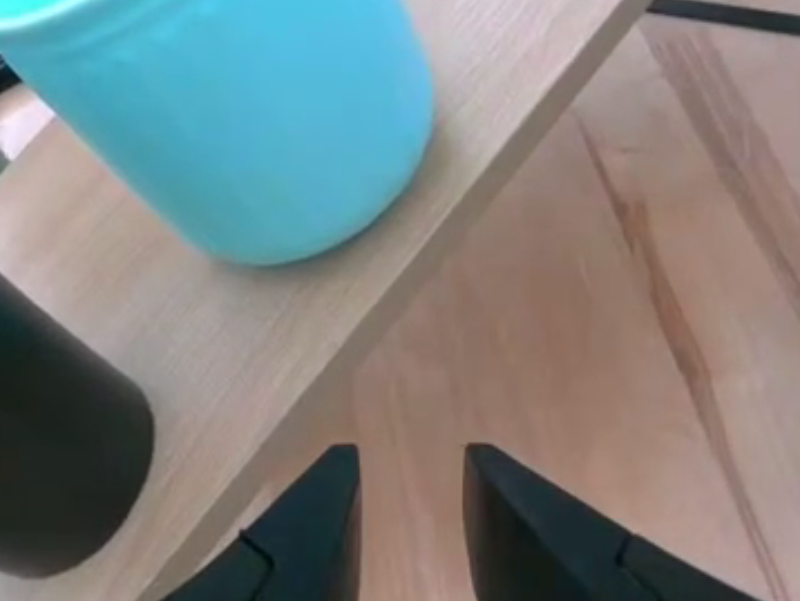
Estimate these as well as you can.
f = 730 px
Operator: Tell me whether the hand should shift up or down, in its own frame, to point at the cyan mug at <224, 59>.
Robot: up
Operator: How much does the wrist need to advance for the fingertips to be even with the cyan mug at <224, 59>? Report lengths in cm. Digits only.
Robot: 4.9
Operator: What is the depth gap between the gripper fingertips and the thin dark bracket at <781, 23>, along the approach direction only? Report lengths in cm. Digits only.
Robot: 29.0
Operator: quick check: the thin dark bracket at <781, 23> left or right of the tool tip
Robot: right
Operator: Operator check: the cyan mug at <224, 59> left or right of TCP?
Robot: left
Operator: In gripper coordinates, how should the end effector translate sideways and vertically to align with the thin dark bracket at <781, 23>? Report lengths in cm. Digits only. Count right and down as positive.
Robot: (20.1, -8.9)
